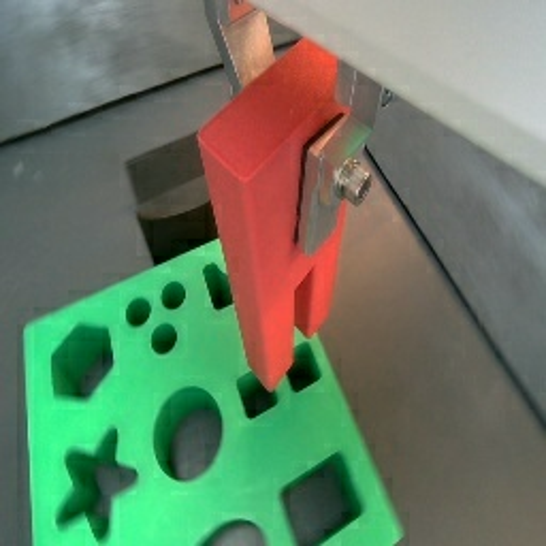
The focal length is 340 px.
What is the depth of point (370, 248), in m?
0.375
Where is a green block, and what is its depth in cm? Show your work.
Position in the image: (114, 376)
Edge pixels: (28, 393), (340, 393)
Size in the image = 340 - 28 = 312 px
Actual size: about 24.4 cm
Distance from the camera = focal length * actual size / size in the image = 340 * 24.4 / 312 = 26.6 cm
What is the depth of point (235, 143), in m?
0.107
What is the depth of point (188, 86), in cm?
48.7
